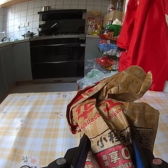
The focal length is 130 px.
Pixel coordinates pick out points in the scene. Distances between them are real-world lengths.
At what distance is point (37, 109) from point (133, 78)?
47.3 cm

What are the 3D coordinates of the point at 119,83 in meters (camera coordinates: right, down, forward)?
(0.047, -0.002, 0.164)

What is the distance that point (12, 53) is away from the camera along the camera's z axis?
6.009ft

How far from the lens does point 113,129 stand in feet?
0.341

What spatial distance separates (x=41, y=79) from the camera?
210.3 cm

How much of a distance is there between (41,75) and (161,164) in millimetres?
2189

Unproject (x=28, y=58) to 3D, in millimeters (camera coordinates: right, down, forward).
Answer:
(-940, -442, 1949)

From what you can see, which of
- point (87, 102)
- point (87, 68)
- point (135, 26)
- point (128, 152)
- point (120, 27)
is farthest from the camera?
point (87, 68)

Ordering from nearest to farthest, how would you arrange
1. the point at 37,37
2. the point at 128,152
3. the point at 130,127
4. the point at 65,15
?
1. the point at 128,152
2. the point at 130,127
3. the point at 37,37
4. the point at 65,15

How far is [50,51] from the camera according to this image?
1.953 m

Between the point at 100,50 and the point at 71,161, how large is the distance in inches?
59.93

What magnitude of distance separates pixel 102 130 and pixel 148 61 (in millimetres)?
641

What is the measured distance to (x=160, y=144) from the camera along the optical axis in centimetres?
32.1

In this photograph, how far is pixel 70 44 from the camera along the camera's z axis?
1935mm

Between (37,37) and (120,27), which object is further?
(37,37)

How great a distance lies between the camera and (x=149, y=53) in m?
0.608

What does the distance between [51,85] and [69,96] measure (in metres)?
1.460

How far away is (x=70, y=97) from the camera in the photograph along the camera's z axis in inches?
25.09

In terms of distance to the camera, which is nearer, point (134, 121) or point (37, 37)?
point (134, 121)

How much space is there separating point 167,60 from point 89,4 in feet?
7.148

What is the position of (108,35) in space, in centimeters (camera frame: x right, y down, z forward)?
(26.0, -55.9, 135.4)

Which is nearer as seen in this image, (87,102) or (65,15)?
(87,102)

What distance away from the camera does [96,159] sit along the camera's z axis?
96 millimetres
